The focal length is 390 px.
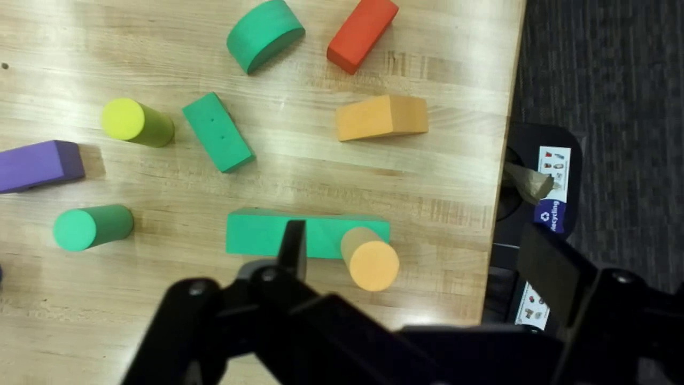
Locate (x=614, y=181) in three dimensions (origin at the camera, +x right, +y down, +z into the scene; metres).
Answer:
(1.051, -0.045, 1.516)

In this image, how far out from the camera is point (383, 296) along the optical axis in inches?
17.57

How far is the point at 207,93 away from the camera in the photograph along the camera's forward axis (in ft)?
1.400

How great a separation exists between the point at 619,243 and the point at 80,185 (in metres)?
1.777

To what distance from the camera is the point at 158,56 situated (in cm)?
42.1

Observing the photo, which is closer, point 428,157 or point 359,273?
point 359,273

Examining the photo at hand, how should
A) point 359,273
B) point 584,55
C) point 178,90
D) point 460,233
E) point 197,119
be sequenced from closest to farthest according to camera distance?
1. point 359,273
2. point 197,119
3. point 178,90
4. point 460,233
5. point 584,55

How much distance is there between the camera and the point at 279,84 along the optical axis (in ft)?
1.415

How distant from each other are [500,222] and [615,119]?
0.933 m

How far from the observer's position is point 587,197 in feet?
4.967

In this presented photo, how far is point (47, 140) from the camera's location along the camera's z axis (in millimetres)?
418

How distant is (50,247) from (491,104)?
0.510 m

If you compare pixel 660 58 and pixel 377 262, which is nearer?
pixel 377 262

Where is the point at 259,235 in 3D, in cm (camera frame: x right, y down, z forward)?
(-7.6, 3.9, 36.0)

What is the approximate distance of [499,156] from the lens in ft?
1.483

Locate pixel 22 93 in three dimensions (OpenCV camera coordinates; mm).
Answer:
(-338, -105, 414)

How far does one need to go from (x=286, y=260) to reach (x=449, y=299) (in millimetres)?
371

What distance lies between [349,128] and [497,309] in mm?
735

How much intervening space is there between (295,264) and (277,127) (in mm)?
328

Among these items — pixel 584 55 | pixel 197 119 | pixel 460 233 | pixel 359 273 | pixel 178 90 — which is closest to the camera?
pixel 359 273

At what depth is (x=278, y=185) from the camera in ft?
1.429

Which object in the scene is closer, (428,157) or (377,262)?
(377,262)

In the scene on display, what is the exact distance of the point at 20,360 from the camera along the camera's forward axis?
1.378 feet
